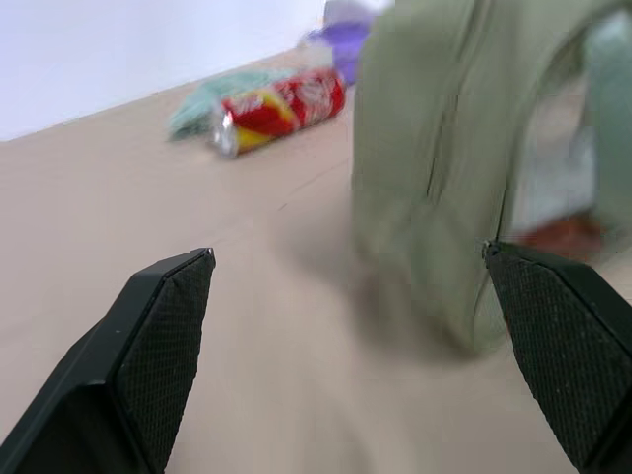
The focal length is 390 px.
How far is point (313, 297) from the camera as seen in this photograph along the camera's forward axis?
23.8 cm

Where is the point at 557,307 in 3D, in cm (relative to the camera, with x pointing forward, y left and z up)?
(7.2, -4.5, -1.3)

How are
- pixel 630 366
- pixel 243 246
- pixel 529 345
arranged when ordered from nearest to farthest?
pixel 630 366 → pixel 529 345 → pixel 243 246

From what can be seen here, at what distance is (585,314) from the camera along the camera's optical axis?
0.07m

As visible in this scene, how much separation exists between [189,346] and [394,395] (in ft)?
0.42

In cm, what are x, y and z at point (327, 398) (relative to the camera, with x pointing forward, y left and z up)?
(18.5, -0.5, -7.7)

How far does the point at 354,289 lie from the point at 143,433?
0.18 metres

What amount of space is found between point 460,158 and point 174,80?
56.5 centimetres

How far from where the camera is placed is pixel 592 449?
2.53 inches

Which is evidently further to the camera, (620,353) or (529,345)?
(529,345)

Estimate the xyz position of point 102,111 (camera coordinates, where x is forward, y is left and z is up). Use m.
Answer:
(0.554, 0.308, 0.181)

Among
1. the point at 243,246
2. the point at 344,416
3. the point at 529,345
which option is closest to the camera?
the point at 529,345

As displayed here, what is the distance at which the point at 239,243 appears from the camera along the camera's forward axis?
0.939ft

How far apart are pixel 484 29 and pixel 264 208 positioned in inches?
8.69

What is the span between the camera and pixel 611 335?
0.197ft

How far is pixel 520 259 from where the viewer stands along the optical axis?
0.278 feet

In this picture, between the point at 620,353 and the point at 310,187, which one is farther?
the point at 310,187

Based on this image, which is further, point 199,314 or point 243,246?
point 243,246

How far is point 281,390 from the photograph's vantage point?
0.624 ft

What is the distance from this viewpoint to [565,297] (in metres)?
0.07

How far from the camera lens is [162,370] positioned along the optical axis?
0.228 ft

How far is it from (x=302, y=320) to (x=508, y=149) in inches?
5.57

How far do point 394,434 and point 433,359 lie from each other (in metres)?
0.04
